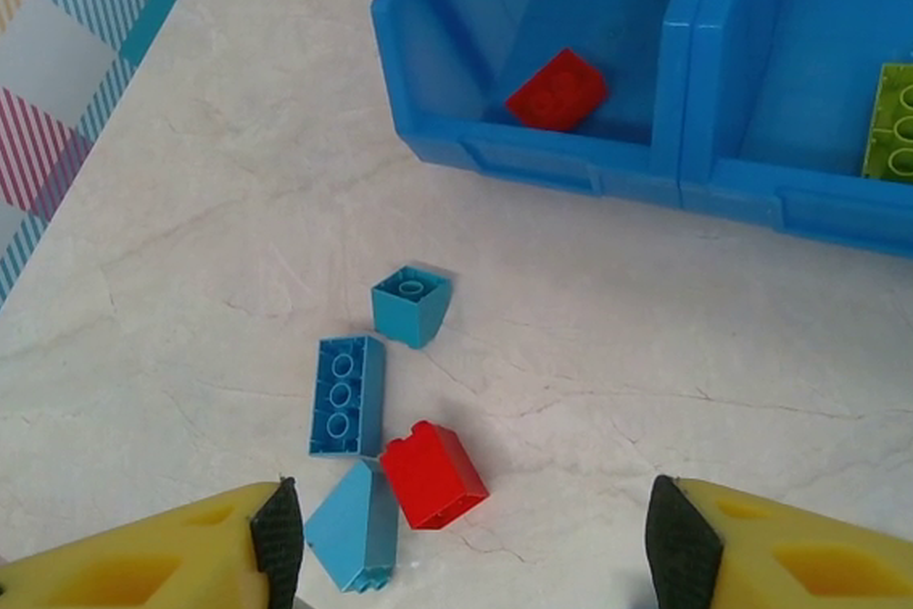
When the light blue brick located at (353, 527) is moved to the green brick located at (908, 124), is the motion up or down in the image?
Options: up | down
=> up
In the camera image, which side of the red block located at (432, 472) is the hand on: right or left?
Options: right | left
=> right
Down or up in the picture: which way must the green brick located at (908, 124) go to end up at the small blue brick located at (411, 303)?
Options: up | down
=> down
Keeping the light blue brick located at (353, 527) where it is, which way must the green brick located at (908, 124) be moved to reach it, right or left?
Options: right | left
=> left
For the long blue brick located at (347, 393), the stationary target, which direction must the green brick located at (908, 124) be moved horizontally in the image?
Options: right | left
=> left
From the viewpoint of the camera, is the green brick located at (908, 124) to the right or left of the small blue brick located at (411, 303)?
Options: right | left
=> right
